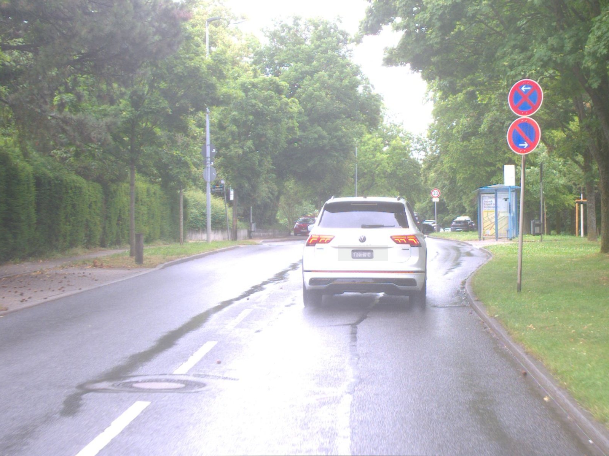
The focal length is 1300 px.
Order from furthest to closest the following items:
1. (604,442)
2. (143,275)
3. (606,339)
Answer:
(143,275) > (606,339) > (604,442)

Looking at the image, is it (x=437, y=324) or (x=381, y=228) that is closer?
(x=437, y=324)

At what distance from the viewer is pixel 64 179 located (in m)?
34.4

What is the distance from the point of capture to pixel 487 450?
26.6 ft

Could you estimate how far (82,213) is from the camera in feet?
121

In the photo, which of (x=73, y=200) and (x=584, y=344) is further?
(x=73, y=200)

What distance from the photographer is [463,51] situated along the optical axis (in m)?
25.3

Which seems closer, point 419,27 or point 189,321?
point 189,321

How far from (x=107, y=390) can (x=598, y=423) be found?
3972 mm

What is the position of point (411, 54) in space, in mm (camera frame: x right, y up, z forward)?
(1923, 3100, 23448)

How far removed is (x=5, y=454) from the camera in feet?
25.5

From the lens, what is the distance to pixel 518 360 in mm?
12806

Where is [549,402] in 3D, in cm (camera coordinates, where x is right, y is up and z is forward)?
(191, -135, 1016)

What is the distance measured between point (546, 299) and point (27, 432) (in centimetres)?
1114

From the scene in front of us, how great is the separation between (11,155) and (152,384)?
20.0 m

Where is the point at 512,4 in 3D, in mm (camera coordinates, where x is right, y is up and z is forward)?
(4200, 4487, 26305)

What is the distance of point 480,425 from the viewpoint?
9.01 meters

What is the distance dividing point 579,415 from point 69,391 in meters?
4.02

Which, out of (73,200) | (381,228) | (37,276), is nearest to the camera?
(381,228)

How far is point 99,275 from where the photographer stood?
25933 mm

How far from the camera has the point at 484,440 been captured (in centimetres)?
851

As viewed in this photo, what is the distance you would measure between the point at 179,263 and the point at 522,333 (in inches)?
734

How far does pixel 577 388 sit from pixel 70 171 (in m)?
27.2
